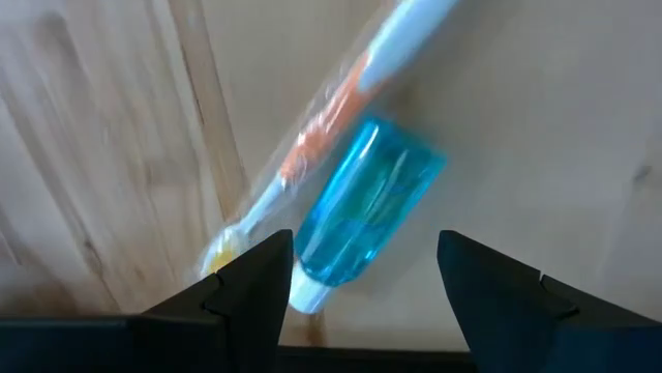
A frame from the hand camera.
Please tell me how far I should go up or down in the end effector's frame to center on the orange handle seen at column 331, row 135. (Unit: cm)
up: 2.9 cm
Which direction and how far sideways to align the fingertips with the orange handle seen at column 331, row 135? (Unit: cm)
left: 1.1 cm
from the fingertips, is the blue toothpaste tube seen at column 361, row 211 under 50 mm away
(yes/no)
yes
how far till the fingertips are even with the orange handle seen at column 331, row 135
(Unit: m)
approx. 0.042 m
